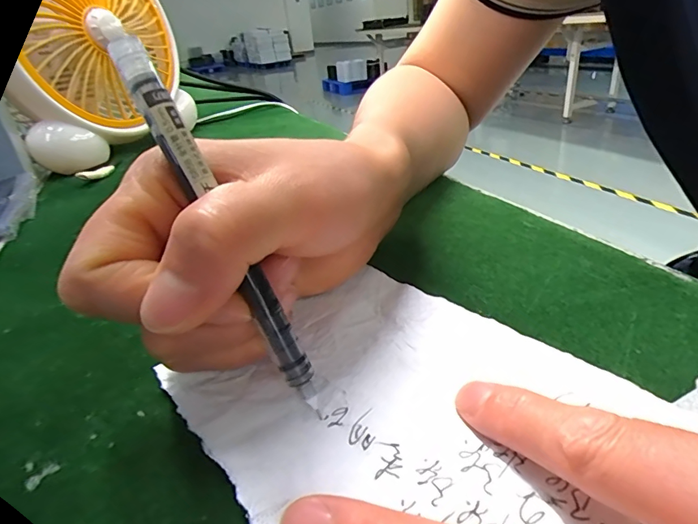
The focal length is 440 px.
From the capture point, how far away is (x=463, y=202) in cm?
27.3

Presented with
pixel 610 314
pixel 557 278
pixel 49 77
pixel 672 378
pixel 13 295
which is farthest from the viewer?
pixel 49 77

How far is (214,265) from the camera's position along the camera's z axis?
11.2 centimetres

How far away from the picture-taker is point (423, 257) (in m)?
0.220

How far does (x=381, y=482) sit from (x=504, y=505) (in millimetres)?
31

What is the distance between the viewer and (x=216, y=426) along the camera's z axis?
0.439 ft

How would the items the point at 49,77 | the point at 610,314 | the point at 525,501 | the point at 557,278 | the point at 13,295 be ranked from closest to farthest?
the point at 525,501
the point at 610,314
the point at 557,278
the point at 13,295
the point at 49,77

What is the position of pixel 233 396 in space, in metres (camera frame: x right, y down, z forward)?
(-0.038, 0.044, 0.146)

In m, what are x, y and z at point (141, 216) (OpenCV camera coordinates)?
(-0.059, -0.013, 0.125)

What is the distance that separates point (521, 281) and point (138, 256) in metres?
0.150

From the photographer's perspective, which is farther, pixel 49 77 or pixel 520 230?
pixel 49 77

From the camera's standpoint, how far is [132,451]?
137 mm

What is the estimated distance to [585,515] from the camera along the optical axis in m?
0.104

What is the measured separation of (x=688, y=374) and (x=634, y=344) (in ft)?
0.057

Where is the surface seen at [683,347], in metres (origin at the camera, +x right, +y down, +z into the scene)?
(0.112, 0.029, 0.148)

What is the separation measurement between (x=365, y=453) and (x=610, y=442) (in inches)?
2.47

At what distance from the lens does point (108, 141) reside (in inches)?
18.61

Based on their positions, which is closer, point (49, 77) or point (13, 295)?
point (13, 295)

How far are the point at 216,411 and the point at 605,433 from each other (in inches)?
4.23

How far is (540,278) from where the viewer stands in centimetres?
19.3

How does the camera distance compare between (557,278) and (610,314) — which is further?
(557,278)

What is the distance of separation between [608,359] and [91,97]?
0.563 m

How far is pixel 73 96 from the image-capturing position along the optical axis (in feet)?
1.569
